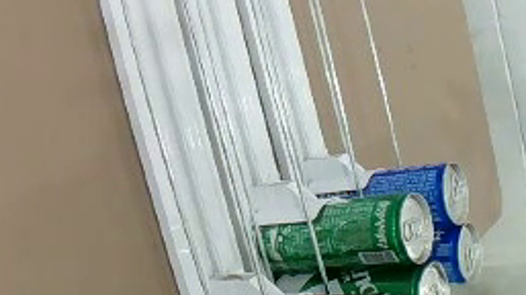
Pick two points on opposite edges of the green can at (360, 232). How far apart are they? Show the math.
Physical size: about 13.1 cm
Endpoints: (263, 242), (432, 226)
Apparent size = sqrt((432 - 263)^2 + (242 - 226)^2) = 170 px
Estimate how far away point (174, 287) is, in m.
0.51
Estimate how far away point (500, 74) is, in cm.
199.0
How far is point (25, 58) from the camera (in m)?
0.40
